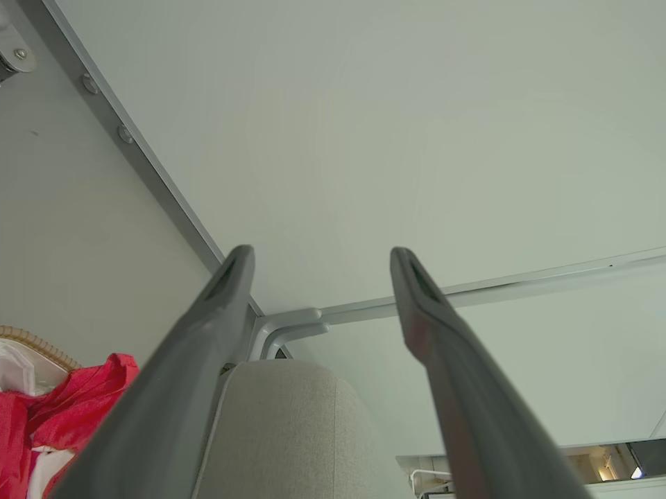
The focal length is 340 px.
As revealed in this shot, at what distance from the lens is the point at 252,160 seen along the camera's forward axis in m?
0.627

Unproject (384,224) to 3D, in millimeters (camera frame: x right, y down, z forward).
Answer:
(109, -53, 718)

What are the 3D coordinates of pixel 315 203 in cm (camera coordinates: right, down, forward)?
(-3.5, -9.5, 68.7)

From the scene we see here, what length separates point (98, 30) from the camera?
48.4cm

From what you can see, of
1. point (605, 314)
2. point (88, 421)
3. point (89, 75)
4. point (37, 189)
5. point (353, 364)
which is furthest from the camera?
point (353, 364)

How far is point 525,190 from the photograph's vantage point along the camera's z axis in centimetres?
65.3

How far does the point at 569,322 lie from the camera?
906mm

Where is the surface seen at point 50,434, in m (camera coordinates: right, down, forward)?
(-0.283, 0.187, 0.316)

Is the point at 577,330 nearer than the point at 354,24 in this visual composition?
No

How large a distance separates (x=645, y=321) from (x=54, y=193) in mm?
1334

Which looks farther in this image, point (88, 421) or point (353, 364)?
point (353, 364)

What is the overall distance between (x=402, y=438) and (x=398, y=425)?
11.9cm

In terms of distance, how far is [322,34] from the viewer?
0.489 meters

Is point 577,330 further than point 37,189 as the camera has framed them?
Yes

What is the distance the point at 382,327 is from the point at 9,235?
819mm

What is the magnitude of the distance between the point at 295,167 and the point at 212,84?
7.90 inches

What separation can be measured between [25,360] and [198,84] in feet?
1.502

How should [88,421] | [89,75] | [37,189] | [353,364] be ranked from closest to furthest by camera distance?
[88,421], [37,189], [89,75], [353,364]

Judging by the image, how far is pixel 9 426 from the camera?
0.945ft

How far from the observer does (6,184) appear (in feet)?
1.408

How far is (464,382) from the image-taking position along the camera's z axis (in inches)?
2.50

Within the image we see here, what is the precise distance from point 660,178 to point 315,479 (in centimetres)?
78.6

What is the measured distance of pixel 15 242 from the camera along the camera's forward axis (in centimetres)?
42.8
